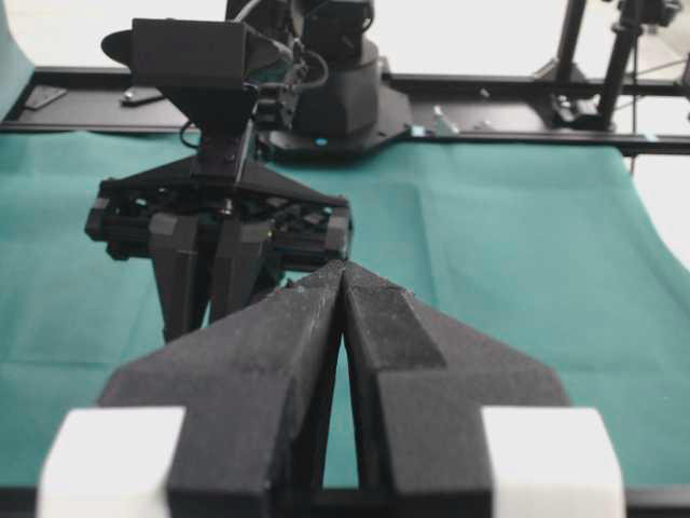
> I want to know how far the surface at 334,85 is from the camera.
0.648 metres
> How far from the camera would you say the surface at 619,310 is?
0.525 metres
> Determine the distance from the surface at 90,132 to the surface at 334,85.
0.250 metres
> Assess if the surface at 620,344 is at a larger distance from the camera than the surface at 445,174.
No
> Compute the depth difference, the surface at 90,132 minus the surface at 210,133.
0.363 metres
